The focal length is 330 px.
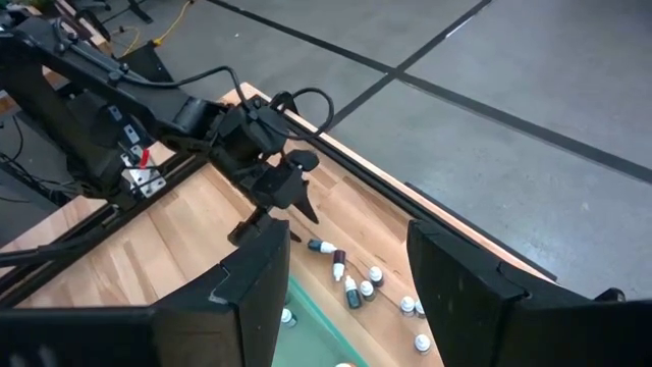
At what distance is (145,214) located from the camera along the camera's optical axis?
2.316 ft

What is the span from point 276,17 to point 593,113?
257.6 centimetres

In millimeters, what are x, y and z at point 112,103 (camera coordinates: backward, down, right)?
(-421, -99, -270)

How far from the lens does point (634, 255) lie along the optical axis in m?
1.218

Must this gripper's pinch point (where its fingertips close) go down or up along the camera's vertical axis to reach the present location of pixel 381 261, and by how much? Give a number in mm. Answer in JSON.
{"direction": "down", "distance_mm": 108}

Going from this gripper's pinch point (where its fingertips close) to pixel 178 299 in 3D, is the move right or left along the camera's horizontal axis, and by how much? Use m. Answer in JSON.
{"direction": "left", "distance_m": 0.037}

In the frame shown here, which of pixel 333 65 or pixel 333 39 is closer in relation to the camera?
pixel 333 65

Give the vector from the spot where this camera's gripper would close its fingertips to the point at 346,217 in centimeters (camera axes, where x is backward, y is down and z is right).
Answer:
(-47.8, 4.6, 3.0)

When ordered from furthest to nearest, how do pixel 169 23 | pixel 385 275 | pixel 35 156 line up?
pixel 169 23, pixel 35 156, pixel 385 275

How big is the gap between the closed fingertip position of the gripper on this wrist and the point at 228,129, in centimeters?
35.4

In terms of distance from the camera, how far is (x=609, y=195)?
4.503ft

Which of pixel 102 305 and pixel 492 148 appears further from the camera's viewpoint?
pixel 492 148

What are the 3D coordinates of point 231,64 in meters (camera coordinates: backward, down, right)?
(-2.734, -0.961, -0.761)

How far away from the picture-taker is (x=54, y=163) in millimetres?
2188

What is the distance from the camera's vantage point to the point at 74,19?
5.083 ft

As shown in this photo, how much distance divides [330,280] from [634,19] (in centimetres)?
261.5

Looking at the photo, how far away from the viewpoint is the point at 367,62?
2.326 metres

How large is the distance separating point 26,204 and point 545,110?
3141mm

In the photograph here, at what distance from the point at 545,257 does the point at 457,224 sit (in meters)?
1.033

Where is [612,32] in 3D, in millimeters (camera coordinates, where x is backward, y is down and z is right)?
(-1958, -886, 1724)

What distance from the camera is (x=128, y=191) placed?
68.1cm

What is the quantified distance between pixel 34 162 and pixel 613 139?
130.62 inches

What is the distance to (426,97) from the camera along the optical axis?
1.984 meters

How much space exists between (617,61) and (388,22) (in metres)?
1.471

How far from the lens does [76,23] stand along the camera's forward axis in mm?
1524

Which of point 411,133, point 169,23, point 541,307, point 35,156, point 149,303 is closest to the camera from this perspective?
point 541,307

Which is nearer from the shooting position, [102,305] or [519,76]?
[102,305]
